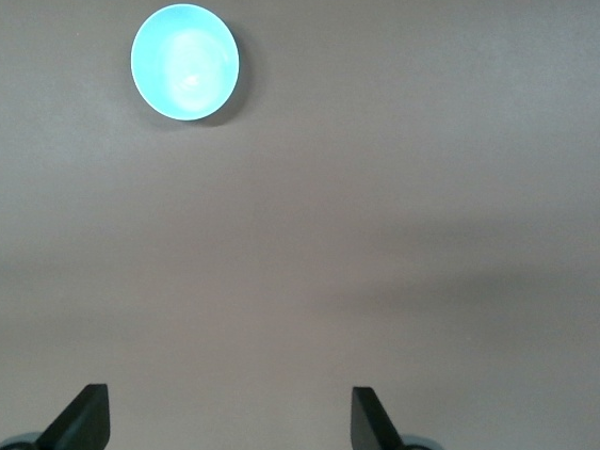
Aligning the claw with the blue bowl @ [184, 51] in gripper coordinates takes 3.0 in left and 9.8 in up.
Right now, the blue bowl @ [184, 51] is 17.0 in from the gripper tips.
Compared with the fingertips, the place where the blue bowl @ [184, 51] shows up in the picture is higher.
